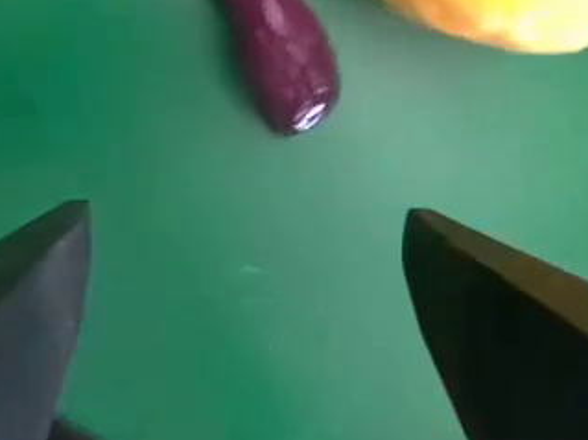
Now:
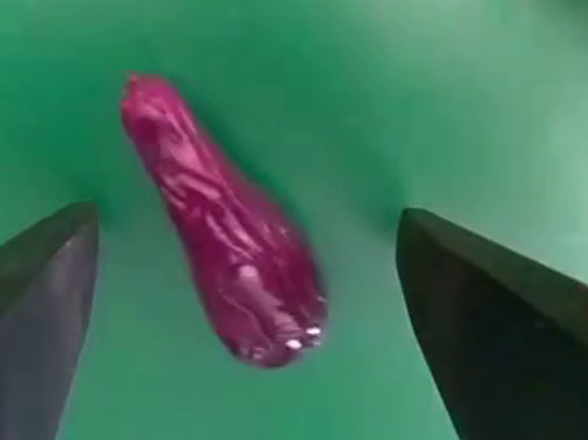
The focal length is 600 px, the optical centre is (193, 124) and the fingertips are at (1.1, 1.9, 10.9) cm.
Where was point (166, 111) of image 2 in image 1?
out of view
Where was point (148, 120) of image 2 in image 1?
out of view
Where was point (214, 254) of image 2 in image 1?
[267, 20]
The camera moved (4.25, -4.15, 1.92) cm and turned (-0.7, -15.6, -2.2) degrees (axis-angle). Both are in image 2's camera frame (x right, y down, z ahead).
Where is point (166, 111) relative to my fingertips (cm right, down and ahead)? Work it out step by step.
Same point in image 1: out of view, so can't triangulate
Depth ≈ 9.8 cm
Right of the camera = (x - centre x) × depth / focal length = (166 - 193) × 9.8 / 600 = -0.4 cm
Down from the camera = (y - centre y) × depth / focal length = (111 - 124) × 9.8 / 600 = -0.2 cm
From the fingertips = (right, down, depth) - fingertips = (-0.4, -0.2, 9.8) - (1.1, 1.9, 10.9) = (-1.5, -2.1, -1.1) cm
Would the fingertips close on that exact spot? no
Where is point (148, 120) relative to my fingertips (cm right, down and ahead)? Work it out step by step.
Same point in image 1: out of view, so can't triangulate
Depth ≈ 9.7 cm
Right of the camera = (x - centre x) × depth / focal length = (148 - 193) × 9.7 / 600 = -0.7 cm
Down from the camera = (y - centre y) × depth / focal length = (120 - 124) × 9.7 / 600 = -0.1 cm
From the fingertips = (right, down, depth) - fingertips = (-0.7, -0.1, 9.7) - (1.1, 1.9, 10.9) = (-1.8, -2.0, -1.2) cm
Would the fingertips close on that exact spot? no
